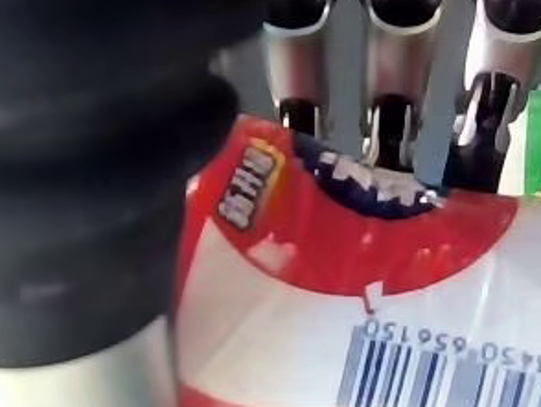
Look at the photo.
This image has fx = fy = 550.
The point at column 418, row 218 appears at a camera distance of 4.0 in.
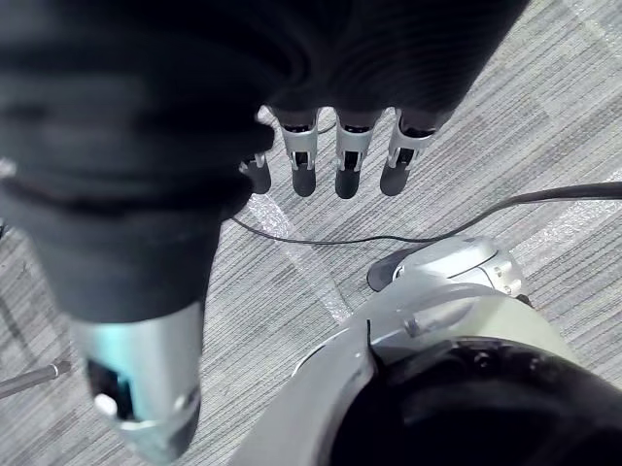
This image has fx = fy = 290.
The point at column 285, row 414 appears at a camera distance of 4.4 in.
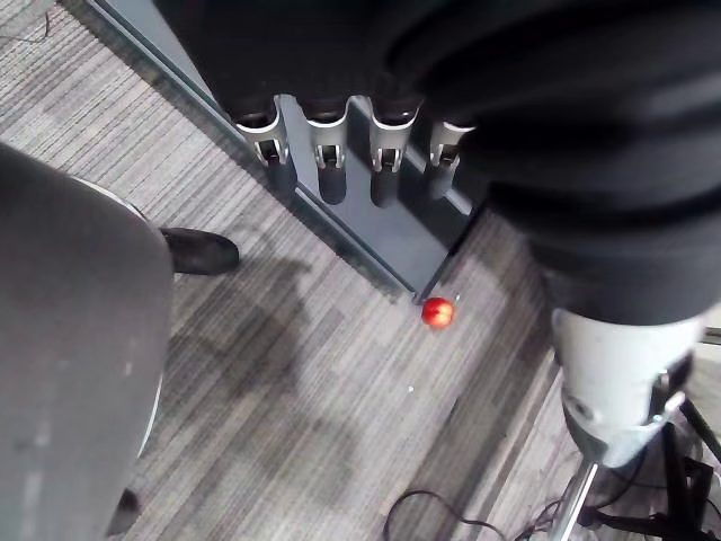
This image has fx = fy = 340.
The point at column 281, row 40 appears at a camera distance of 2.7 in.
